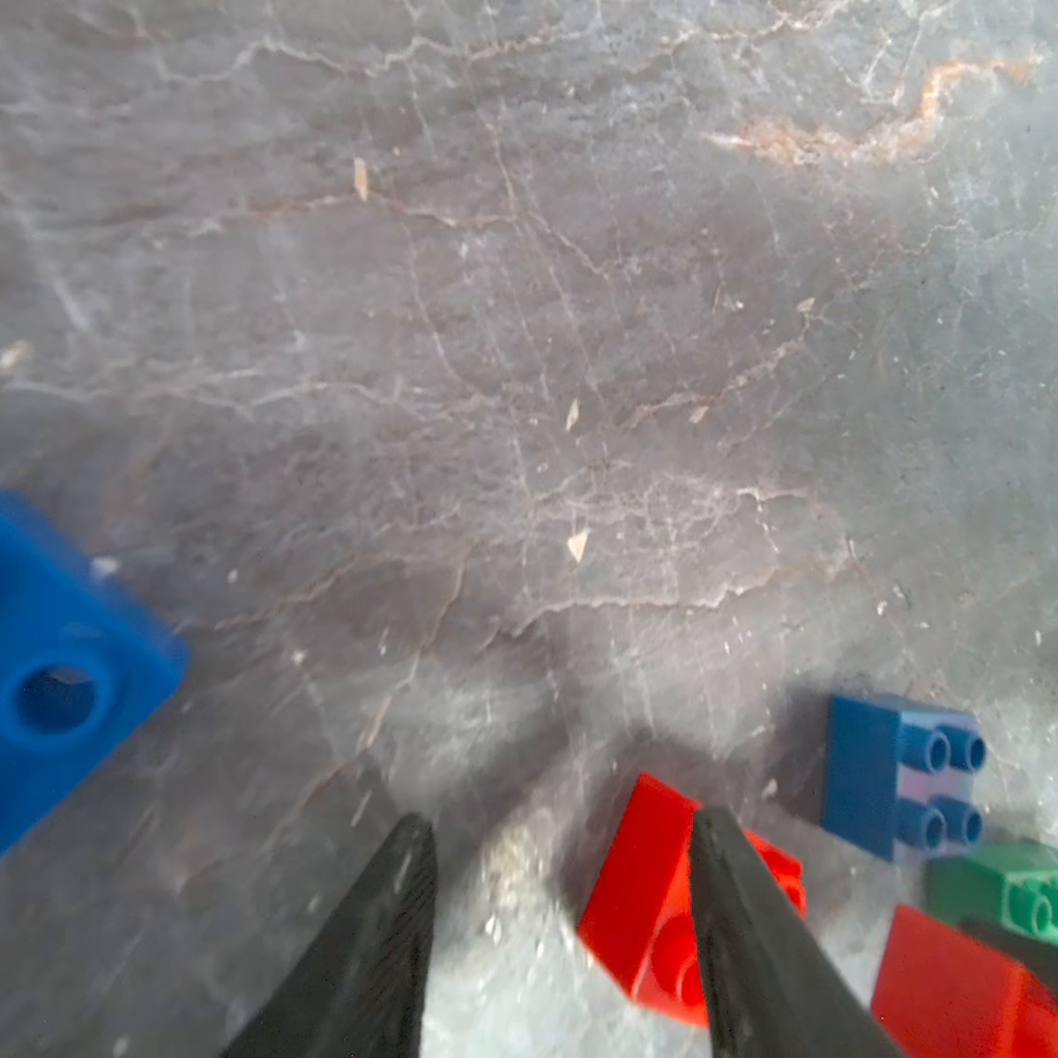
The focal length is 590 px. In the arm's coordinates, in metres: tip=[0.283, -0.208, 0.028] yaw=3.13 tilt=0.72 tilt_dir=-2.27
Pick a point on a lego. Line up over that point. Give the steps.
Lego: at (637, 920)
Going straight down, the gripper lands at: (511, 810)
Gap right in the image ~ 0.018 m
Gap up in the image ~ -0.017 m
Image right, in the arm's axes = (cos(yaw), sin(yaw)) = (cos(3.13), sin(3.13)) = (-1.000, 0.012)
Image up, in the arm's axes = (-sin(yaw), cos(yaw)) = (-0.012, -1.000)
Move = gap right * image right + gap up * image up = 0.018 * (-1.000, 0.012) + (-0.017) * (-0.012, -1.000) = (-0.018, 0.017) m
Goal = tip + move = (0.283, -0.208) + (-0.018, 0.017) = (0.265, -0.191) m
Distance to move = sqrt((-0.018)**2 + 0.017**2) = 0.025 m
Already lined up (within 0.02 m)? 0.025 >= 0.02, so no
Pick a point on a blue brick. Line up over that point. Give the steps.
Blue brick: at (907, 751)
Going straight down, the gripper lands at: (511, 810)
Gap right in the image ~ 0.093 m
Gap up in the image ~ 0.001 m
Image right, in the arm's axes = (cos(yaw), sin(yaw)) = (cos(3.13), sin(3.13)) = (-1.000, 0.012)
Image up, in the arm's axes = (-sin(yaw), cos(yaw)) = (-0.012, -1.000)
Move = gap right * image right + gap up * image up = 0.093 * (-1.000, 0.012) + 0.001 * (-0.012, -1.000) = (-0.093, 0.000) m
Goal = tip + move = (0.283, -0.208) + (-0.093, 0.000) = (0.190, -0.208) m
Distance to move = sqrt((-0.093)**2 + 0.000**2) = 0.093 m
Already lined up (within 0.02 m)? 0.093 >= 0.02, so no
